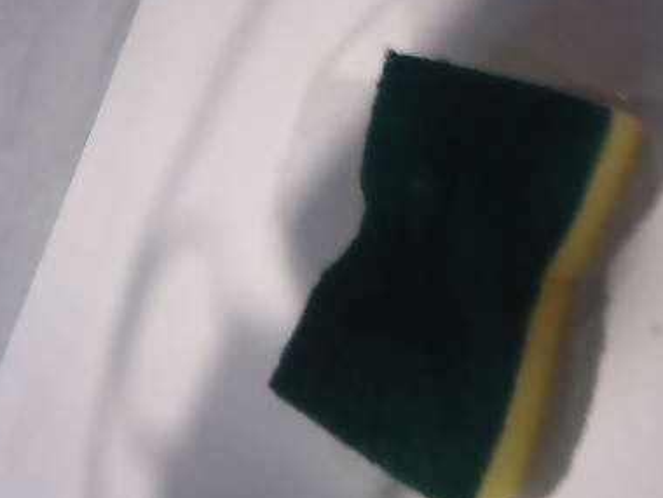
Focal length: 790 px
Edge to edge, how wide is the sponge? No need to be exact. 63 mm, roughly.
I'm curious how long the sponge is. No need to be exact. Maybe 102 mm.
Checking: how far is the bench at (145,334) from the sponge at (454,275)? No need to be exact. Around 165 mm.
